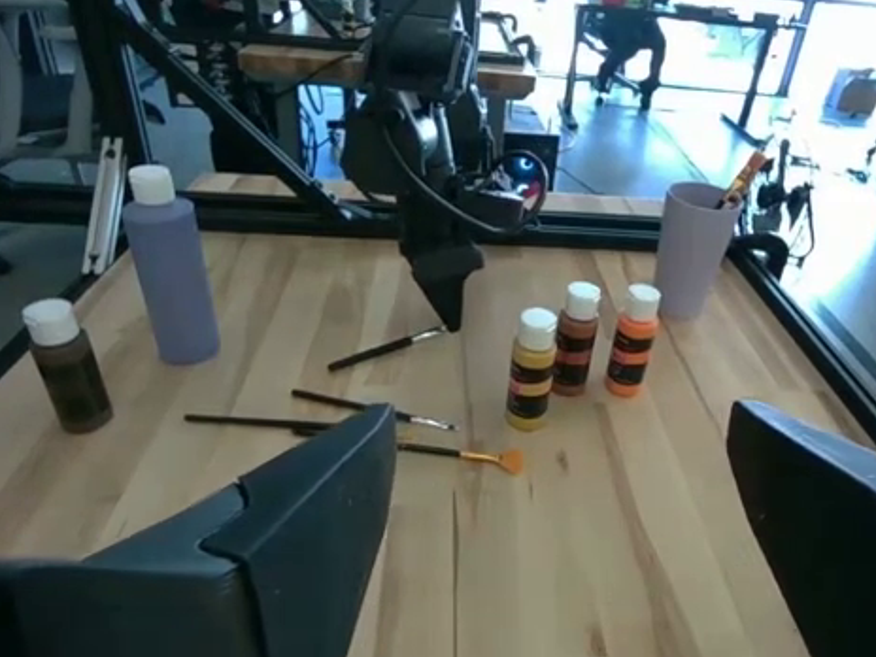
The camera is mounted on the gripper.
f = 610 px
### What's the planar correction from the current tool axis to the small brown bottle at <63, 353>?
You'd move 322mm to the left and 106mm down.

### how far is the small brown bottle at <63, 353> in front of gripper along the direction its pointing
283mm in the pointing direction.

